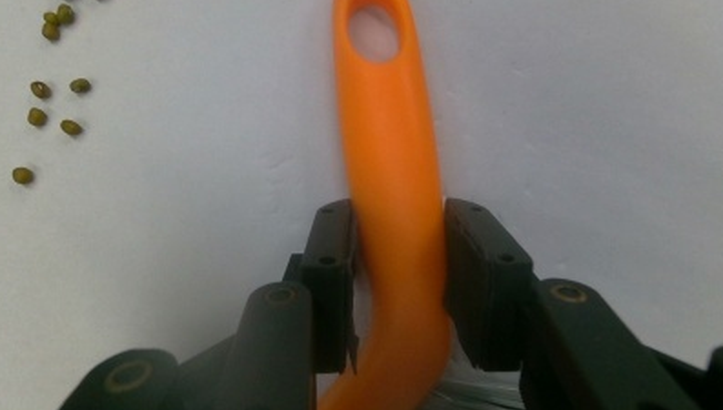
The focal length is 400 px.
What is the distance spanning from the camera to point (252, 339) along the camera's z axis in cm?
5.8

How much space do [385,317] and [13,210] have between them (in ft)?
0.36

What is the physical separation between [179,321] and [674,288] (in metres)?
0.13

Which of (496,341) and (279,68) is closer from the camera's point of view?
(496,341)

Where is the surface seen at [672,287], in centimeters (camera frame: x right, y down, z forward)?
(8.4, 2.2, 10.5)

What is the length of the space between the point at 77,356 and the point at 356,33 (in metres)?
0.12

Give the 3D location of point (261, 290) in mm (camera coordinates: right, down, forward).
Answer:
(-18, 15, 70)

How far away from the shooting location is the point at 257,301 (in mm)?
67

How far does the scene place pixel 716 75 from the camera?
11.3 centimetres

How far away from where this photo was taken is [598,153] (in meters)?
0.11

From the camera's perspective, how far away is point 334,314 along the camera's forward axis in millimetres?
70

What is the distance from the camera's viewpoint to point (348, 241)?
0.259 feet

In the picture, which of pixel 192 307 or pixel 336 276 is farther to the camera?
pixel 192 307

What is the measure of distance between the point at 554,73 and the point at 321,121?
6.9cm

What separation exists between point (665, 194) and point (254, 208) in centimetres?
11.4

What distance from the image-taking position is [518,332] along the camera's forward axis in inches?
2.79

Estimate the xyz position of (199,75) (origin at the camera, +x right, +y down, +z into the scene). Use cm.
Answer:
(-4.7, -3.8, 11.6)

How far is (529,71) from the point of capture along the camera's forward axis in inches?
4.51

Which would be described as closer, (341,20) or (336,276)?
(336,276)

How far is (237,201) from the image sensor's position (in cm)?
11.1

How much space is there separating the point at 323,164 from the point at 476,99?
48 millimetres
